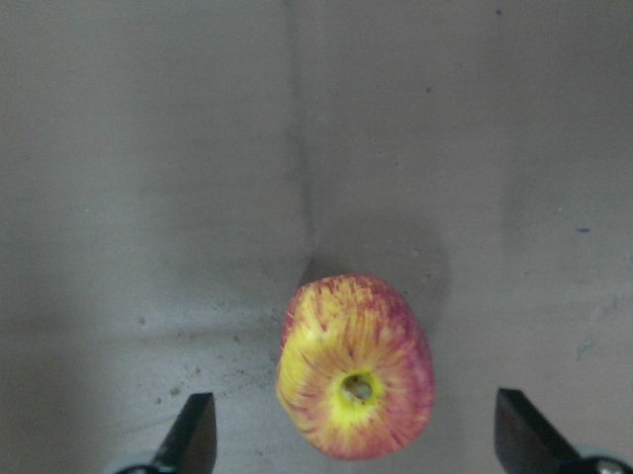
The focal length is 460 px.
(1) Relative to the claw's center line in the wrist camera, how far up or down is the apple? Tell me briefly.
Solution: Should be 2 mm up.
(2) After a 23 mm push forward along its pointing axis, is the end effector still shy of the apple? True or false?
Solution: false
